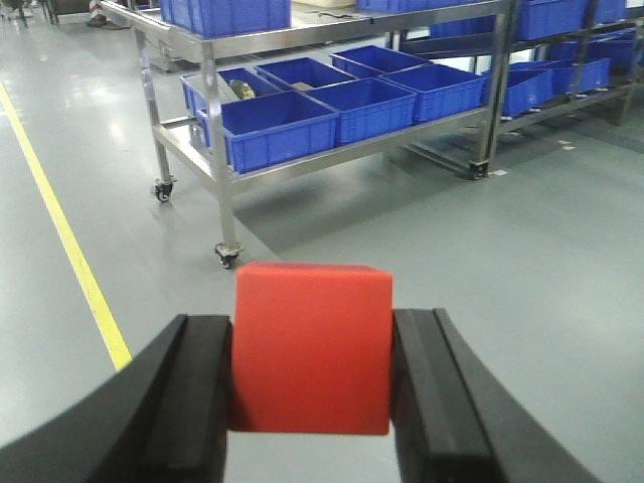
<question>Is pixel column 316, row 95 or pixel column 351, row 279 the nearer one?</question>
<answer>Pixel column 351, row 279.</answer>
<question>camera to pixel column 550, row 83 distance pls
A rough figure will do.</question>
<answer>2.8 metres.</answer>
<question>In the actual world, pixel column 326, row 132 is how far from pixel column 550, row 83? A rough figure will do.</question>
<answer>1.6 metres.</answer>
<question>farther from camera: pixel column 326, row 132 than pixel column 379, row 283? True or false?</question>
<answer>True.</answer>
